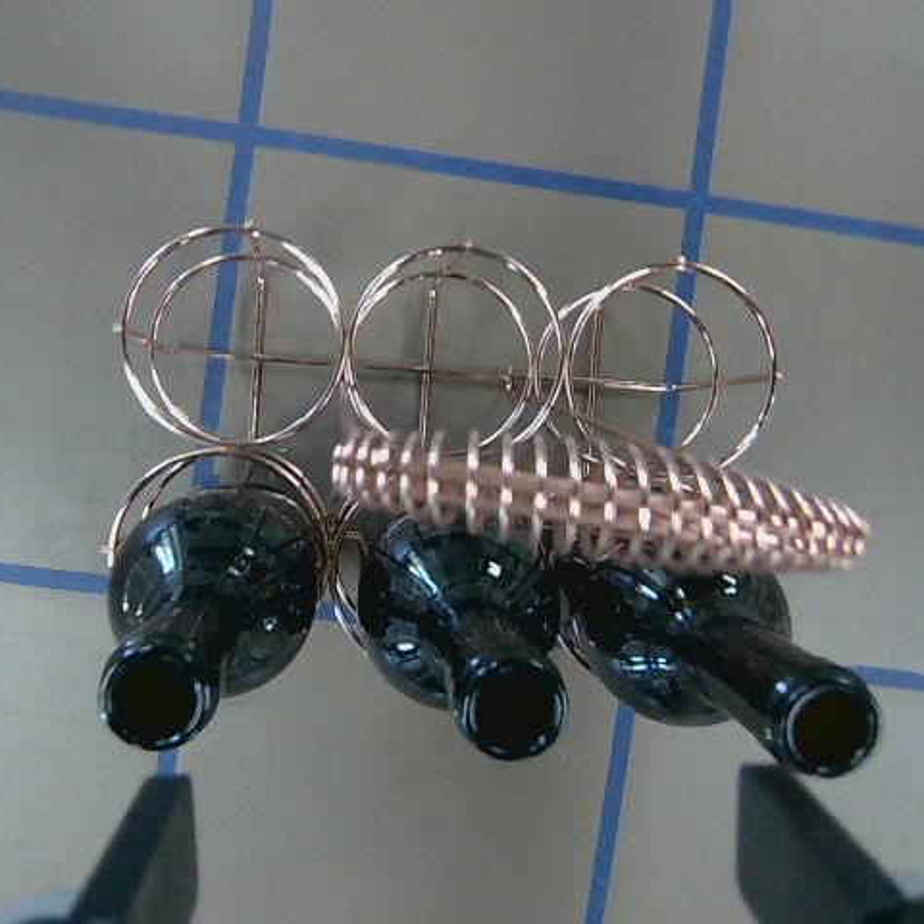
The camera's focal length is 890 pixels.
is the bottle near (216, 576) more right than the gripper fingers
A. No B. Yes
A
Looking down the gripper's axis, how far ahead of the tips is the bottle near (216, 576)?
A. 467 millimetres B. 108 millimetres C. 225 millimetres
B
